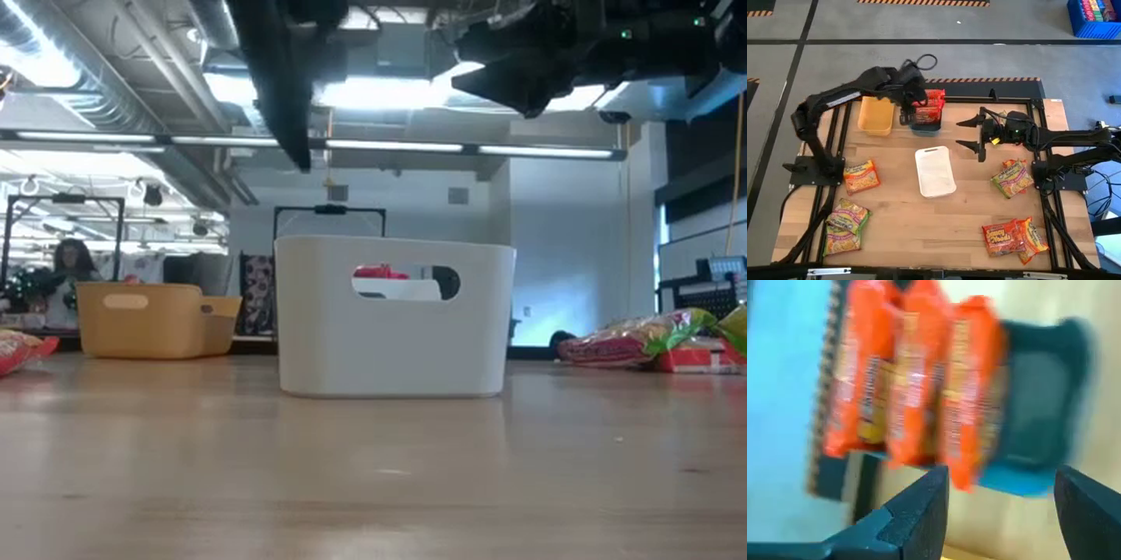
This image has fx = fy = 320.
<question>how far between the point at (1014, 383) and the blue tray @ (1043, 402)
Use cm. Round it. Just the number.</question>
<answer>4</answer>
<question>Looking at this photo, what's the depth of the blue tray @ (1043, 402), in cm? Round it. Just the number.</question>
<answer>31</answer>
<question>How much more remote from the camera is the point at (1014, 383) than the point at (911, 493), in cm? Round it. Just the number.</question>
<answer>24</answer>
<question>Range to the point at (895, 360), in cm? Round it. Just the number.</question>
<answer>26</answer>
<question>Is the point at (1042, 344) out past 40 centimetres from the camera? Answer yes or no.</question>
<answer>no</answer>
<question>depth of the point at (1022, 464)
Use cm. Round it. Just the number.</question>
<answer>31</answer>
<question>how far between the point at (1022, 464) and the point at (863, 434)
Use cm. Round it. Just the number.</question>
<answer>16</answer>
